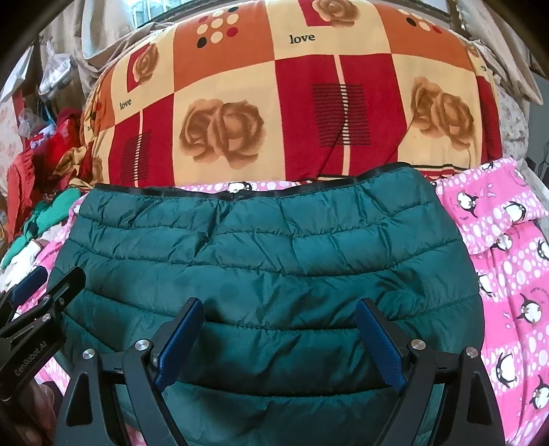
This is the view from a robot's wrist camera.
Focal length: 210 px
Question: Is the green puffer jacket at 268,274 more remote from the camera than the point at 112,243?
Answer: no

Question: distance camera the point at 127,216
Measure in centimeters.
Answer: That's 19.7 cm.

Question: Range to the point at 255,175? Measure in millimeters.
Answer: The camera is 410 mm from the point at 255,175.

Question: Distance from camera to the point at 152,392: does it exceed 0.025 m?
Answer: yes

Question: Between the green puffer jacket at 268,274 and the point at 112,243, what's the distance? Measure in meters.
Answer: Looks like 0.176 m.

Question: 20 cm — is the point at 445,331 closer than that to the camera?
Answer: yes

